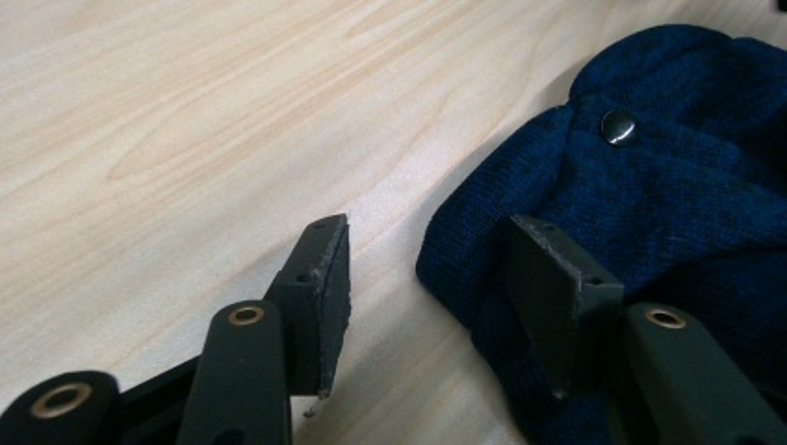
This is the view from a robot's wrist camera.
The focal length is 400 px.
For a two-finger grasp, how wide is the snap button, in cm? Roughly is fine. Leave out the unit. 1
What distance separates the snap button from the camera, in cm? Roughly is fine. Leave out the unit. 13
